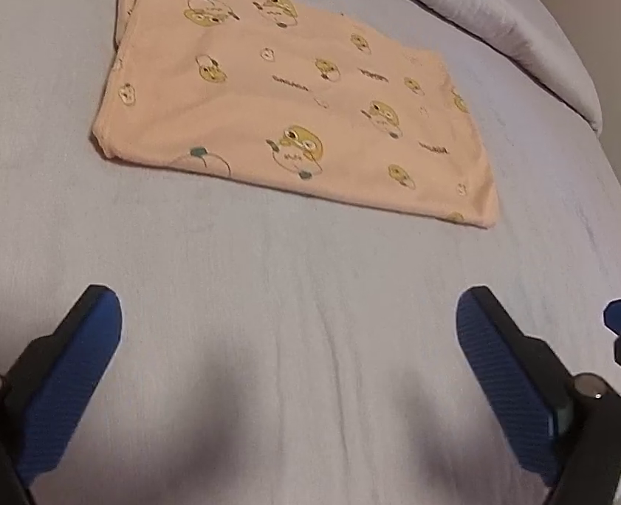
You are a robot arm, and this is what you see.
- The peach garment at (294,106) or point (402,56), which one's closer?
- The peach garment at (294,106)
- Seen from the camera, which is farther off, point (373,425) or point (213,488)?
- Point (373,425)
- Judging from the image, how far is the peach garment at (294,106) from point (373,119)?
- 0.081 m
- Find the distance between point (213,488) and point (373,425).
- 0.100 m
